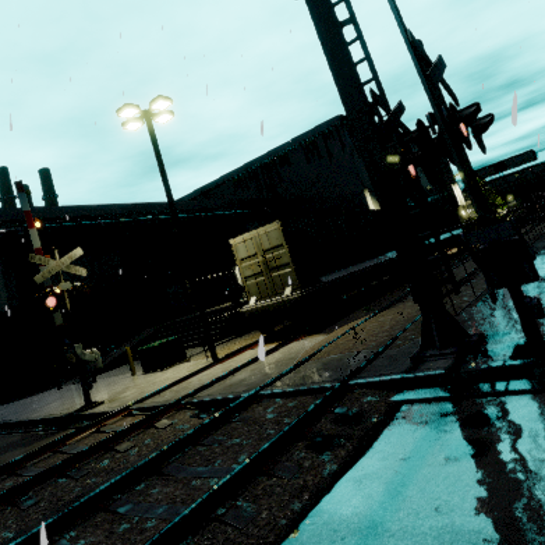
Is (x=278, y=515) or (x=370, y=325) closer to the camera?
(x=278, y=515)

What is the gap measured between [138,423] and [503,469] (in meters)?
7.27

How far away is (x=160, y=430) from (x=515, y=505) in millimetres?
7173

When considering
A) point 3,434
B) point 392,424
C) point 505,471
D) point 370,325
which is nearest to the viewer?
point 505,471

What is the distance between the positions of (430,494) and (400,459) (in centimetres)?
88

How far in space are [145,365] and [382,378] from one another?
12.8m

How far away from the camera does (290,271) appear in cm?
1637

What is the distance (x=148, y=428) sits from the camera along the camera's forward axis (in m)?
10.00

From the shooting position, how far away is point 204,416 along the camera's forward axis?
9.96m

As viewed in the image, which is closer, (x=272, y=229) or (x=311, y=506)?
(x=311, y=506)

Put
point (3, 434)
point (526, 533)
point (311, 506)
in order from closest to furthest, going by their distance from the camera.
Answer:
point (526, 533)
point (311, 506)
point (3, 434)

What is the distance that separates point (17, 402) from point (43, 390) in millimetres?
1841

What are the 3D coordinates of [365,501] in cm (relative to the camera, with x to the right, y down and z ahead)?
(90, 226, 498)

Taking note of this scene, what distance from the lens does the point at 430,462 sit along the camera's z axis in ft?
17.7

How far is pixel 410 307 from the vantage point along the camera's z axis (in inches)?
585

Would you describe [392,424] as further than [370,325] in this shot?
No

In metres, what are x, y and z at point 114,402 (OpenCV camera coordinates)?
(-4.89, 3.85, 13.91)

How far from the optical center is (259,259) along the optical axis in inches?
668

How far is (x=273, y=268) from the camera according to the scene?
55.1ft

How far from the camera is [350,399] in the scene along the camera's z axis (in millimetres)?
7844

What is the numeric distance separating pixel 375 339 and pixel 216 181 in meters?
43.8

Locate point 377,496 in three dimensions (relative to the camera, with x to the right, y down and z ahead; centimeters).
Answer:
(102, 222, 500)

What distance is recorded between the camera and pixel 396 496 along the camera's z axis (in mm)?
4897
